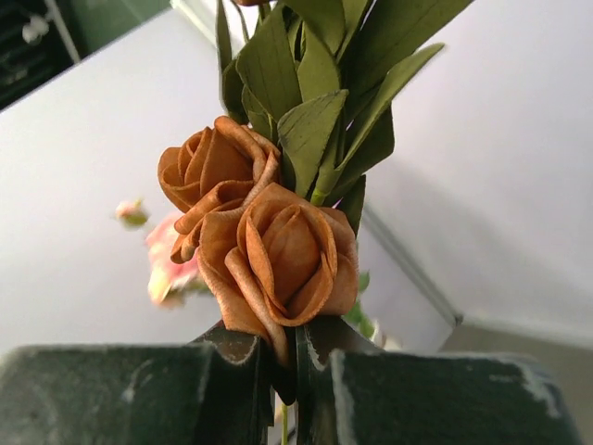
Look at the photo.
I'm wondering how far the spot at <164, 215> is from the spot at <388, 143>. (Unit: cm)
About 66.1cm.

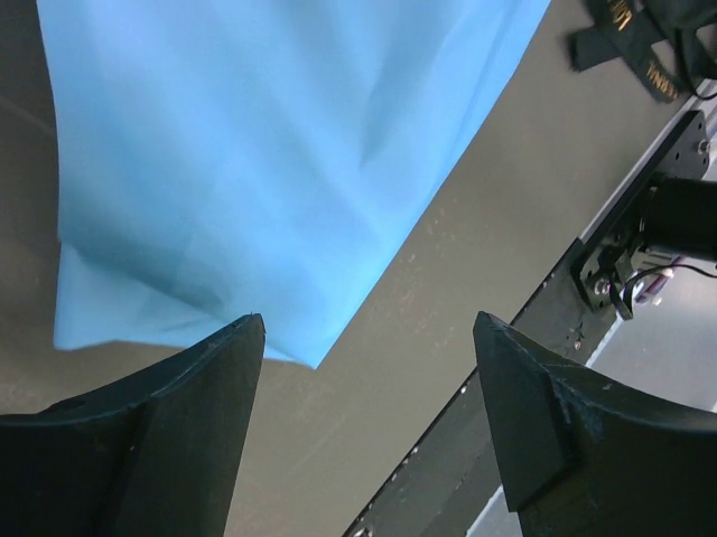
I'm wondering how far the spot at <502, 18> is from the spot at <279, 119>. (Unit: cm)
About 10.1cm.

